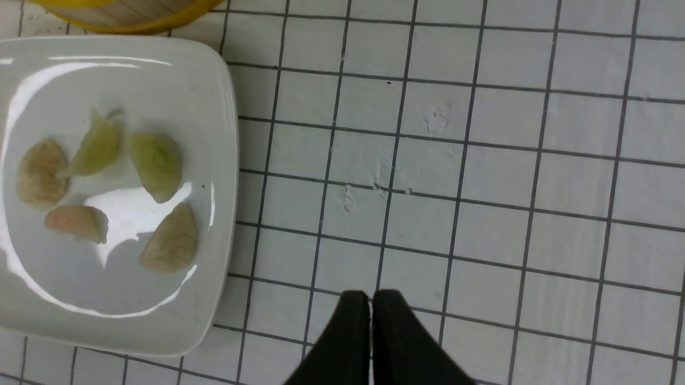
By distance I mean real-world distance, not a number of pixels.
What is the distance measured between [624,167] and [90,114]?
0.401m

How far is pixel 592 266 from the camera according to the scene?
0.321 metres

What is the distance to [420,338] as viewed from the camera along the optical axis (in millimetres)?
90

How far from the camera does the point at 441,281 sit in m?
0.342

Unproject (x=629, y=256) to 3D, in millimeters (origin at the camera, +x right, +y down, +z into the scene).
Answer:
(179, 36, 316)

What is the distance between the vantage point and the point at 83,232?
0.383 m

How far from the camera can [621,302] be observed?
0.316 metres

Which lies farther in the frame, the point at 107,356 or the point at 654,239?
the point at 107,356

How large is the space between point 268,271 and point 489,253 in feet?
0.537

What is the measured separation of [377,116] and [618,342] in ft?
0.725

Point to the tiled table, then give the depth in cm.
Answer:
(535, 186), 33.0 cm

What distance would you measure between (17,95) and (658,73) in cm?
48.9

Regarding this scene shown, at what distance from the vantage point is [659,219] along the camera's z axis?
1.026ft

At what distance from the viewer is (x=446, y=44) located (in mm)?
346

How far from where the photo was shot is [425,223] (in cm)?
34.6

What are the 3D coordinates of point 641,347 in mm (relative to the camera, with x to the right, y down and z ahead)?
(185, 94, 313)

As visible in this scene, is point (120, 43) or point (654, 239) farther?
point (120, 43)
